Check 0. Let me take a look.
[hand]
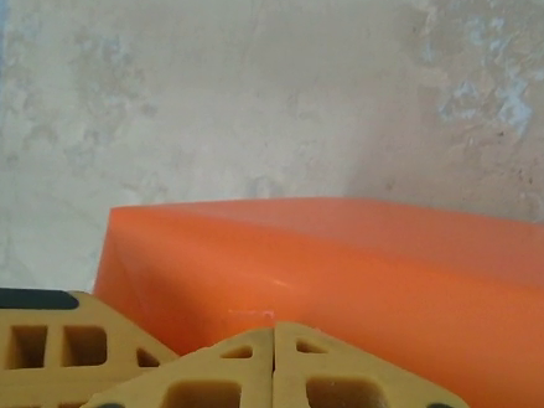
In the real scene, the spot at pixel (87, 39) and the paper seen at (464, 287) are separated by 430 mm, point to point.
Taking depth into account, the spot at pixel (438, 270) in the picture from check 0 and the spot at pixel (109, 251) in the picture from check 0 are 97 mm apart.
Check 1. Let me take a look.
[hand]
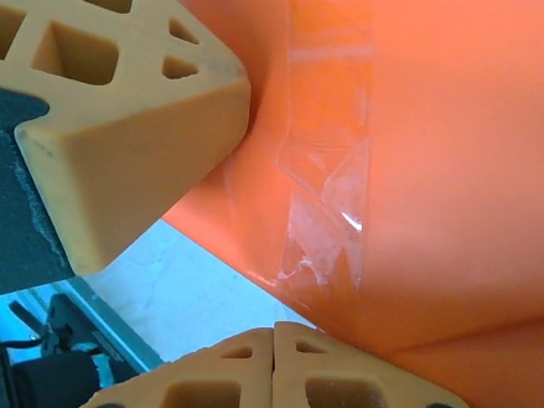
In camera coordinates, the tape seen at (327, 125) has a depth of 75 mm.
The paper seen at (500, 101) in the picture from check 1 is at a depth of 57 mm.
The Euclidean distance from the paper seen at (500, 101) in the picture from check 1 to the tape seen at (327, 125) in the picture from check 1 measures 26 mm.
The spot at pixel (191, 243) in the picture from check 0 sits 129 mm from the camera.
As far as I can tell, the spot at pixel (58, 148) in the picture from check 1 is 57 mm from the camera.
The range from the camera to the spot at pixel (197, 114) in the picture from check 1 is 74 mm.
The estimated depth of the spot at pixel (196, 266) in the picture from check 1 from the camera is 335 mm.
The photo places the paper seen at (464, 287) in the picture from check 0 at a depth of 89 mm.
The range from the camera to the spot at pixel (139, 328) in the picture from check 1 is 380 mm.
